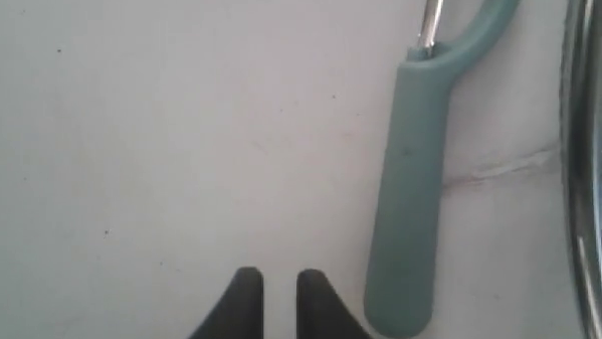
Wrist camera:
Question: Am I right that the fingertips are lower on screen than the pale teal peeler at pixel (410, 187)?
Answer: Yes.

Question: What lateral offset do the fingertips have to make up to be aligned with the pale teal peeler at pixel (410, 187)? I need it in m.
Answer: 0.04 m to the right, more or less.

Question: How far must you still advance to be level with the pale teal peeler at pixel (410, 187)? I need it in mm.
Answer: About 50 mm.

